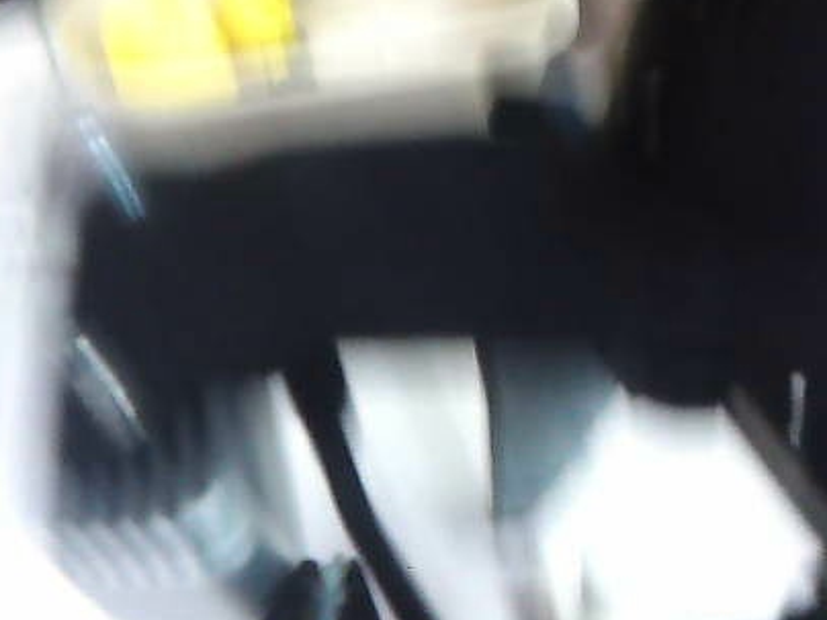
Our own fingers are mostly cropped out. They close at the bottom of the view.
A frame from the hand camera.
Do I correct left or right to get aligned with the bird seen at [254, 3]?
left

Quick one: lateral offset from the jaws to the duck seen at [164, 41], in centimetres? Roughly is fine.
8 cm left

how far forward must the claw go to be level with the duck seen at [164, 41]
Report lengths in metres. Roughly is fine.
0.23 m

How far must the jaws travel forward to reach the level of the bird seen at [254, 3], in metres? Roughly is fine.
0.26 m

